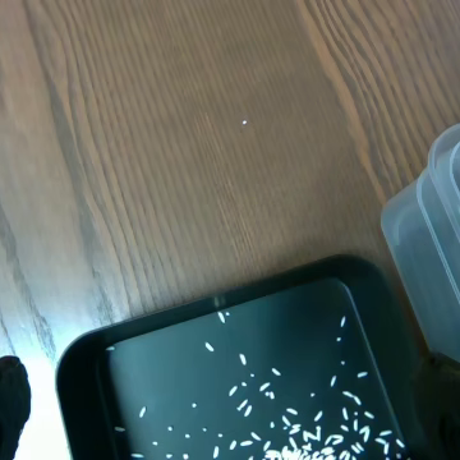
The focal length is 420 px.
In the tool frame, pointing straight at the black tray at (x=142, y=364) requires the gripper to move down.
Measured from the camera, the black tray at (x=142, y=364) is 10.1 inches away.
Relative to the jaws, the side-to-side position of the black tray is 1.8 inches to the left.
